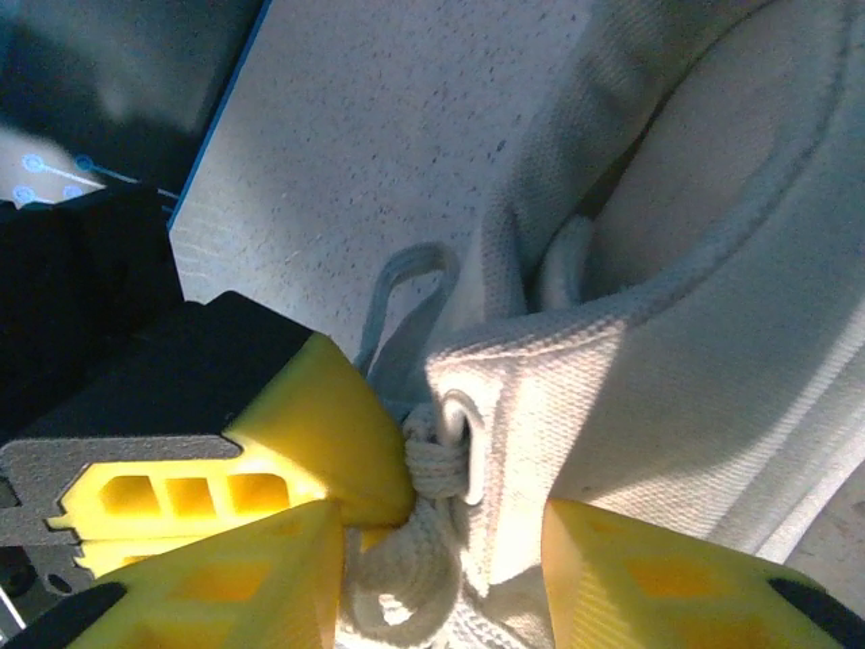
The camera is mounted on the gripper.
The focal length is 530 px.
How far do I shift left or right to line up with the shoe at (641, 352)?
1.1 inches right
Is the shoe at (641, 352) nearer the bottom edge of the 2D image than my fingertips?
no
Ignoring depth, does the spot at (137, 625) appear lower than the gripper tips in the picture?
yes
